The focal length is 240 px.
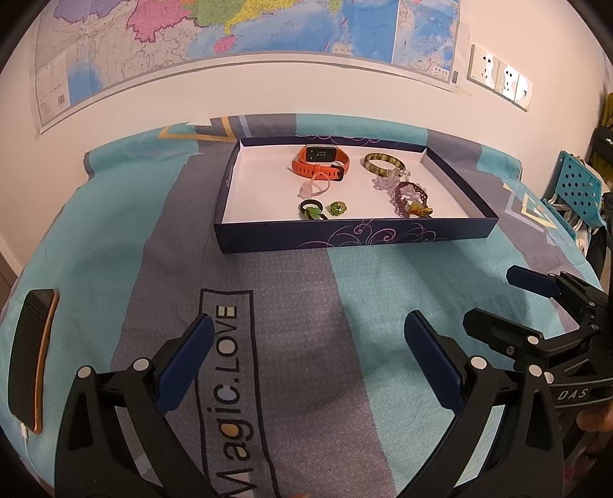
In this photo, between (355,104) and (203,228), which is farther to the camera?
(355,104)

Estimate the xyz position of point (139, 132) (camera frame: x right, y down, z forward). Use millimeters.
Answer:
(-311, -212, 313)

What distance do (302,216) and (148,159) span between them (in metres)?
0.323

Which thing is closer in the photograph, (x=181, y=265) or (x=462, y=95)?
(x=181, y=265)

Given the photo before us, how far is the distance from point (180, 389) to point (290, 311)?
0.321 ft

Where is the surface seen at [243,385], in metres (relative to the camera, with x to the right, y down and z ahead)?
(-0.038, 0.081, 0.118)

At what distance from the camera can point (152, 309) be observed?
143 millimetres

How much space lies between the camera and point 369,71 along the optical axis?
1.003 feet

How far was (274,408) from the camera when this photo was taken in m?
0.109

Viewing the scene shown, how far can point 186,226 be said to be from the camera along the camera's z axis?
0.207 m

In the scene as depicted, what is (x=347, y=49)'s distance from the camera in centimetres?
27.6

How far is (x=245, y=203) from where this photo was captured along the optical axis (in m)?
0.233

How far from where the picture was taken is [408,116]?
0.368 metres

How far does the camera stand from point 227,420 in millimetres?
100

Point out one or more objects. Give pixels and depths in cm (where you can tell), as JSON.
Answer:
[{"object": "shallow navy box", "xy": [356, 238], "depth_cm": 19.4}, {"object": "phone", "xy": [32, 356]}, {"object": "orange watch", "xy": [321, 163]}, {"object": "black ring", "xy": [308, 207]}, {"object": "striped bedspread", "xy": [291, 291], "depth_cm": 16.8}, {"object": "mottled bangle", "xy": [384, 163]}]

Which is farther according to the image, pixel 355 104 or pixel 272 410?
pixel 355 104

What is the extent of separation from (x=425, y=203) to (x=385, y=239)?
9.1cm

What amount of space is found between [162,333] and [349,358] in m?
0.127
